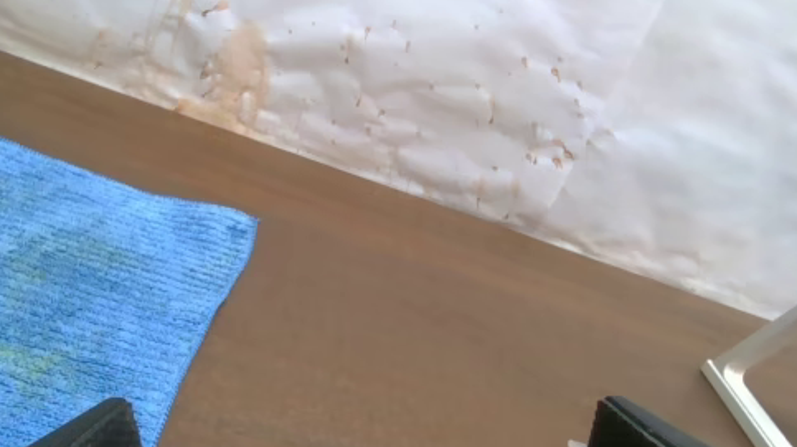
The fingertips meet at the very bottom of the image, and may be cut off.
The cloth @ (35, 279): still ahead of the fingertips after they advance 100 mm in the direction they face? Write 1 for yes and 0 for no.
1
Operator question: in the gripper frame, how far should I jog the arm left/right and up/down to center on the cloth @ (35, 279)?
204 mm to the left, then 95 mm down
